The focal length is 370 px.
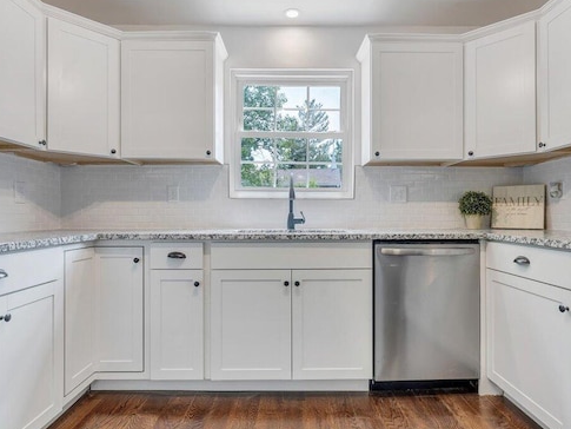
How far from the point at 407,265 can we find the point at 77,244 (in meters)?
1.81

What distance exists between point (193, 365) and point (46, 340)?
0.75m

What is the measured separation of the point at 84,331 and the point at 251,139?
5.57 feet

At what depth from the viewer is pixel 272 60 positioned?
2792mm

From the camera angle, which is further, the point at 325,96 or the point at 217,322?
the point at 325,96

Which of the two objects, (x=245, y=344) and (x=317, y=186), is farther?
(x=317, y=186)

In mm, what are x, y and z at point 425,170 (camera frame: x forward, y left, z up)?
(2738, -1048, 329)

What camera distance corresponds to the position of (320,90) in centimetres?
290

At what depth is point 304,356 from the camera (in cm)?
212

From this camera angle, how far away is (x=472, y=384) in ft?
7.06

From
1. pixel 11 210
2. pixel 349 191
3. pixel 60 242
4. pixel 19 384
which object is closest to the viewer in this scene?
pixel 19 384

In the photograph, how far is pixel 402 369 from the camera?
6.91 feet

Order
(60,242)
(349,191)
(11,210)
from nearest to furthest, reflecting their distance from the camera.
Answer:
(60,242), (11,210), (349,191)

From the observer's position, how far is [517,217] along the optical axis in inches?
97.6

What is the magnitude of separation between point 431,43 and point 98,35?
210cm

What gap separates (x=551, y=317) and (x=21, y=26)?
2.89m

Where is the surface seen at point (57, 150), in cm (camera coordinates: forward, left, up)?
(218, 130, 37)

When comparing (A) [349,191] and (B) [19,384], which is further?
(A) [349,191]

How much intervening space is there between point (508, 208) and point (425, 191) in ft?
1.83

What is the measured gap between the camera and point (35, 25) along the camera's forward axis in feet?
6.70

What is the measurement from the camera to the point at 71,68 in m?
2.22

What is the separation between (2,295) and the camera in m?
1.49

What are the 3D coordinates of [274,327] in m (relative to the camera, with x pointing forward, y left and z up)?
(2.12, 0.06, -0.64)
